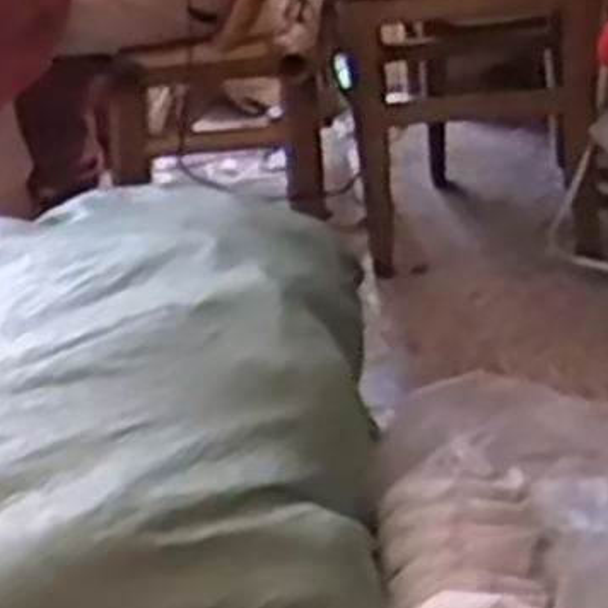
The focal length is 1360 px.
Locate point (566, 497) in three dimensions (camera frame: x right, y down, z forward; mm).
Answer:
(261, 192, 1355)

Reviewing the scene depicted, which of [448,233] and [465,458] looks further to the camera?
[448,233]

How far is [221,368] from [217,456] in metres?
0.12

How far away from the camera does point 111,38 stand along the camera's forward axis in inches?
72.59

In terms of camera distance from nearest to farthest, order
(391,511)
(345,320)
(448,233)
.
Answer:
1. (391,511)
2. (345,320)
3. (448,233)

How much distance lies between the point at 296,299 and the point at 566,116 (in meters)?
0.79

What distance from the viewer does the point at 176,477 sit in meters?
1.11

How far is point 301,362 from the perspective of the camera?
4.169ft

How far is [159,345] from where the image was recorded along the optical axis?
1240 millimetres

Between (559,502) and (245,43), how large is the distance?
2.736 ft

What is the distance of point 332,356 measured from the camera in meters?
1.32

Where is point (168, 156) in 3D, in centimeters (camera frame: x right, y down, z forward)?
(-19.6, -21.5, 198.3)

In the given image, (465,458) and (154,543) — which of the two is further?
(465,458)

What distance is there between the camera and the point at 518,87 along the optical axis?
199.8cm

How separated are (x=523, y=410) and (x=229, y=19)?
31.36 inches

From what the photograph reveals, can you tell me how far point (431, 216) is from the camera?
6.462 feet

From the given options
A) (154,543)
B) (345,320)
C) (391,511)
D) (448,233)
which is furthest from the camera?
(448,233)

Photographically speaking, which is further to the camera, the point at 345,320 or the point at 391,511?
the point at 345,320

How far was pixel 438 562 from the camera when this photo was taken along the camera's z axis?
3.885ft

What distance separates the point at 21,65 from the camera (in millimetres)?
1829

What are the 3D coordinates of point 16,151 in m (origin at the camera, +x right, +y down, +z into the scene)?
(-0.414, -0.222, 1.995)

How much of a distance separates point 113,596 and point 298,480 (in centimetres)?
19.0

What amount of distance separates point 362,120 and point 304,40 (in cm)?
15.1
